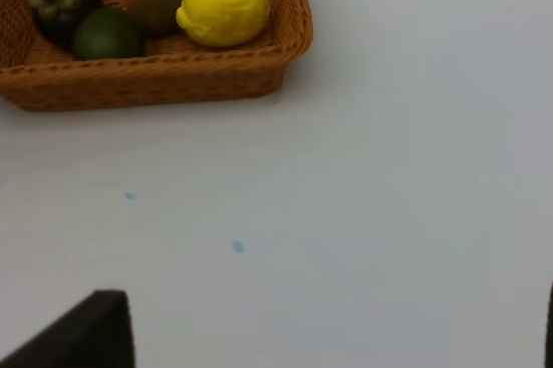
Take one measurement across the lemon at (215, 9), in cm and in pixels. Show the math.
Physical size ~ 8.3 cm
Edge pixels: (179, 9), (269, 9)
Size in pixels = 269 - 179 = 90 px
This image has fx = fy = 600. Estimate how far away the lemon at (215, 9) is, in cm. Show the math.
Distance from the camera = focal length * physical size / size in pixels = 600 * 8.3 / 90 = 55.3 cm
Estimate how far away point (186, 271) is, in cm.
43.0
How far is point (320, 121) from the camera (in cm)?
53.4
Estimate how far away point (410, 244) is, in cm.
44.5
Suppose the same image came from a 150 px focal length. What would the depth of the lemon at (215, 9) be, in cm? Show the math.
Distance from the camera = focal length * physical size / size in pixels = 150 * 8.3 / 90 = 13.8 cm
